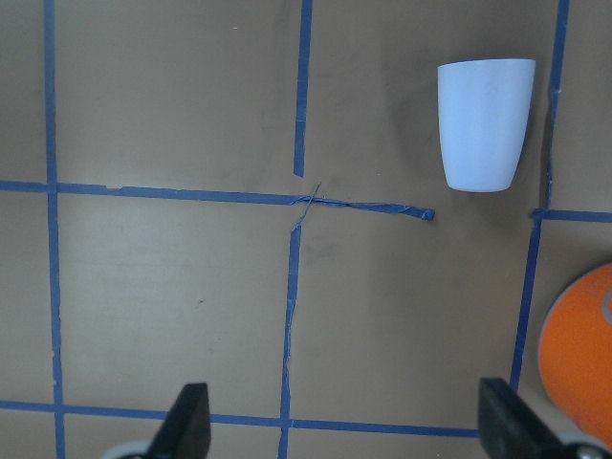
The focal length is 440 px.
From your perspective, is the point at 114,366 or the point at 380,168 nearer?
the point at 380,168

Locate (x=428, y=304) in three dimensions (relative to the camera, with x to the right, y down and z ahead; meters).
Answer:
(0.125, 0.075, 0.455)

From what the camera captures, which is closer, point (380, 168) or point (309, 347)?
point (380, 168)

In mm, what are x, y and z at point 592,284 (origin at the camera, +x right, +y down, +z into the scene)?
(266, 50, 413)

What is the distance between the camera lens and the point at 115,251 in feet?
1.481

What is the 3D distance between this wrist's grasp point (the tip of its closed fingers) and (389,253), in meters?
0.297

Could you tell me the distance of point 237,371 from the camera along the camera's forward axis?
18.52 inches

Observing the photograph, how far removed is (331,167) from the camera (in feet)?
1.425

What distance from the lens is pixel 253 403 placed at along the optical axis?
1.561 feet

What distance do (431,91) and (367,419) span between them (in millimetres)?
344

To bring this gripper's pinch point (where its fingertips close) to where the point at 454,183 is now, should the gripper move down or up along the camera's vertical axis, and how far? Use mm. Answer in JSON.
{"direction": "up", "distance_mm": 100}

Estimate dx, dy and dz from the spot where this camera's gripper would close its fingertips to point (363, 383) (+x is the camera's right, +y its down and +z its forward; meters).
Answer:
(0.048, 0.104, 0.310)

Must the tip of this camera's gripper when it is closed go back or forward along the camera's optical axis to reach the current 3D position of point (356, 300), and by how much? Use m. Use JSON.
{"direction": "forward", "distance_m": 0.295}

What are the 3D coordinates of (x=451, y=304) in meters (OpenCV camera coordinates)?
(0.148, 0.075, 0.454)

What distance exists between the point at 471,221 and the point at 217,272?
26.0 centimetres

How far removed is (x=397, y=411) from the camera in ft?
1.557

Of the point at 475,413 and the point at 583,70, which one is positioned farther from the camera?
the point at 475,413

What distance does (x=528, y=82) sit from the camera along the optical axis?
0.360 m

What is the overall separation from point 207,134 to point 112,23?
134 mm

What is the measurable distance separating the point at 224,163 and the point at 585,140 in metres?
0.351

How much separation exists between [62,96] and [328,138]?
0.853 feet

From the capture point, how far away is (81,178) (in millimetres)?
440

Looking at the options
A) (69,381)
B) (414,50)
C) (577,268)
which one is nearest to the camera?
(414,50)

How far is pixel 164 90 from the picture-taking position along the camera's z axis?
0.425 m

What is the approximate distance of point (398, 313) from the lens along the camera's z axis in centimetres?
45.7

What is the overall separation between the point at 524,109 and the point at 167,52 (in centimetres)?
32.3

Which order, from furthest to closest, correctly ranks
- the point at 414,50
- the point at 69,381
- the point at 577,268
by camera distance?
the point at 69,381, the point at 577,268, the point at 414,50
